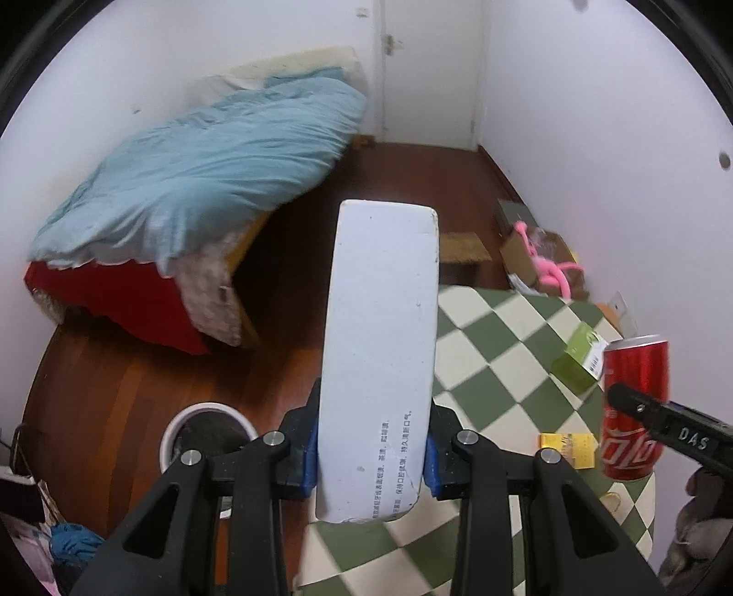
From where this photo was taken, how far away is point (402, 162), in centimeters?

191.1

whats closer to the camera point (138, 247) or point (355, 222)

point (355, 222)

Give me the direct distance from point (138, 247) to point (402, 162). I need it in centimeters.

191.0

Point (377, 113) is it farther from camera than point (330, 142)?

Yes

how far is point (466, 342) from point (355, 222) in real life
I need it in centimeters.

38.7

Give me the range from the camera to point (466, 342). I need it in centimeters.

43.2

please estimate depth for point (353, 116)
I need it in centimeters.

138.8

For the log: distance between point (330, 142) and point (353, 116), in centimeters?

59.7

